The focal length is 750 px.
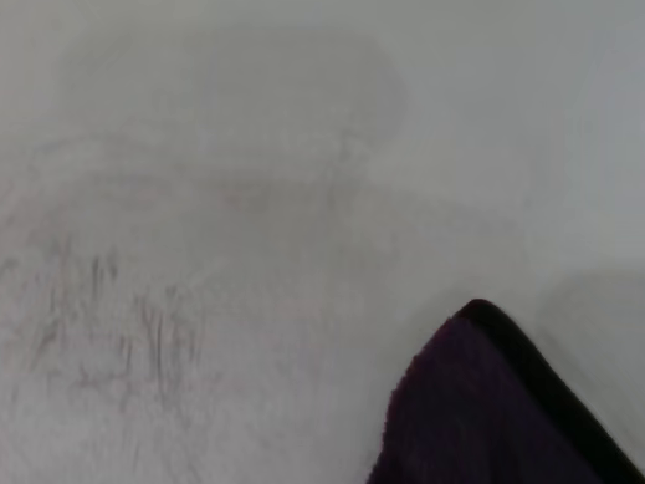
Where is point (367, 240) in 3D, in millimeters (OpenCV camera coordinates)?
(12, 0, 206)

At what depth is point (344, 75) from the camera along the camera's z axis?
22.6cm

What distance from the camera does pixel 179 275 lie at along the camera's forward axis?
20.5 centimetres

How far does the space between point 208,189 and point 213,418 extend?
64mm

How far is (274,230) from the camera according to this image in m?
0.209

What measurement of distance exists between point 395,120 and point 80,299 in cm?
10.2

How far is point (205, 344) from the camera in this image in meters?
0.198

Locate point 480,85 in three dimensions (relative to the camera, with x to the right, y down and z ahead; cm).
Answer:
(4.6, -4.6, 22.2)

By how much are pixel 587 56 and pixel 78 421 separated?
17.5cm

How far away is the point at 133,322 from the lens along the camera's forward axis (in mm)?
201

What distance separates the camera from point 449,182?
0.695 feet

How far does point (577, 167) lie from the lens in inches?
8.34

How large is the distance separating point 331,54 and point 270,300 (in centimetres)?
7.9

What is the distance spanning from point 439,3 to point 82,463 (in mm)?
167

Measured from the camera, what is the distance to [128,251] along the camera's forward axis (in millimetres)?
208

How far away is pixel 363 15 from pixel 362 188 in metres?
0.058

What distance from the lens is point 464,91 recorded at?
0.222 meters

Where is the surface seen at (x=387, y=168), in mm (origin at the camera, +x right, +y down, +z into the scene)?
(18, -21, 214)
